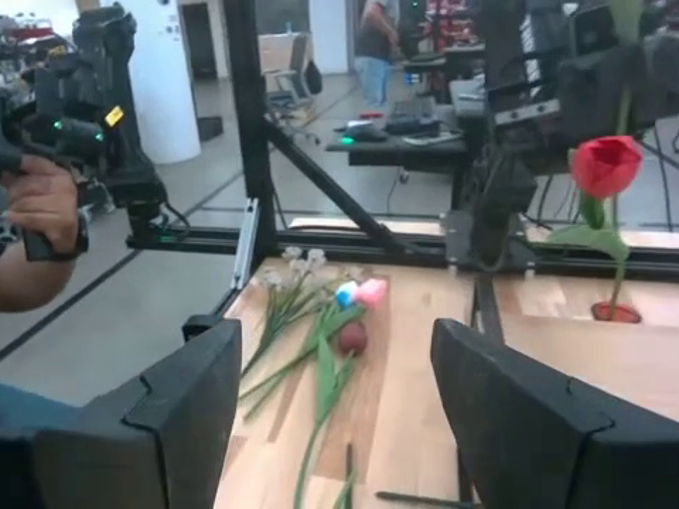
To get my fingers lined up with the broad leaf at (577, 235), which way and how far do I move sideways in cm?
right by 19.8
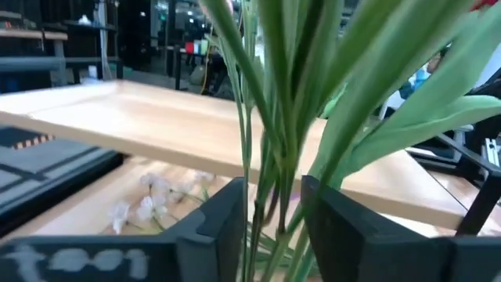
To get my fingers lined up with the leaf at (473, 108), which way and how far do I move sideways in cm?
right by 8.4
